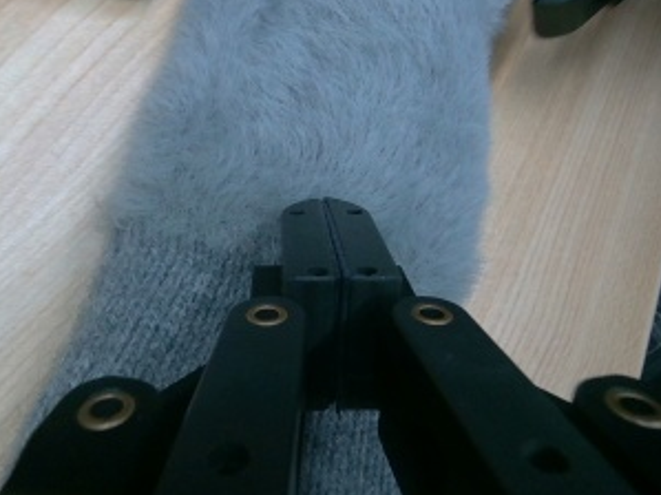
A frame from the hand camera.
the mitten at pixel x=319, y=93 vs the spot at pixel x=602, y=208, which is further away the spot at pixel x=602, y=208
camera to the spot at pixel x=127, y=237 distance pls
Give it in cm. 10.9 centimeters
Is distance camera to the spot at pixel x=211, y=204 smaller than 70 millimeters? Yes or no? no
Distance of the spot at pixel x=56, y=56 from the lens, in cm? 13.0 centimeters
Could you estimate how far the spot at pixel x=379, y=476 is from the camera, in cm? 9.7 centimeters
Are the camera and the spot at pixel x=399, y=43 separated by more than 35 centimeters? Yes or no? no
